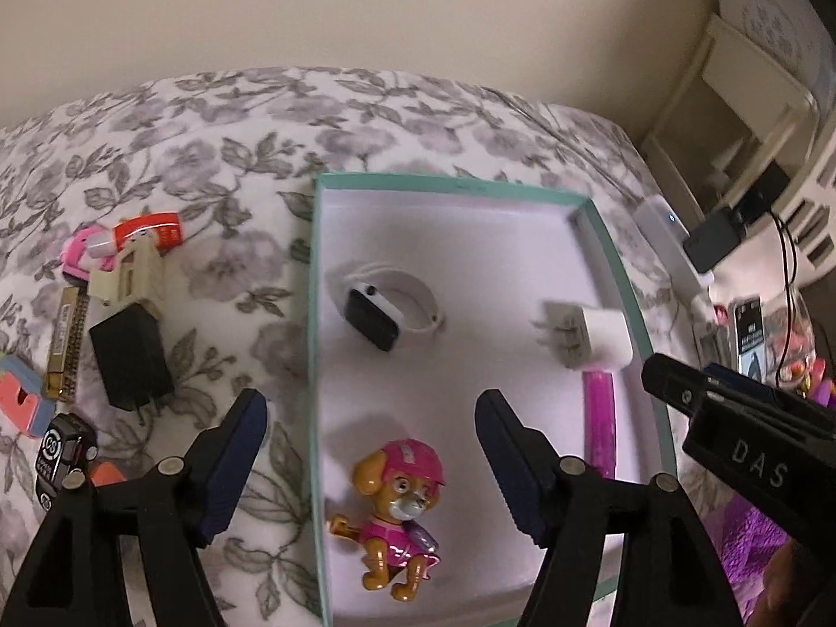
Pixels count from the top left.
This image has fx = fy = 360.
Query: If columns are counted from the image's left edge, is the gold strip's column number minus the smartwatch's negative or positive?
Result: Negative.
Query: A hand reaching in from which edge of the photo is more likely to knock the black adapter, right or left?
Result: Left.
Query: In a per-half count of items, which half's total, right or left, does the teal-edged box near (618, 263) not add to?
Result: Left.
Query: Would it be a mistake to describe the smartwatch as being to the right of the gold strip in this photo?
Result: No.
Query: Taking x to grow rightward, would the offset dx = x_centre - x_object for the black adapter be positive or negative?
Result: Positive.
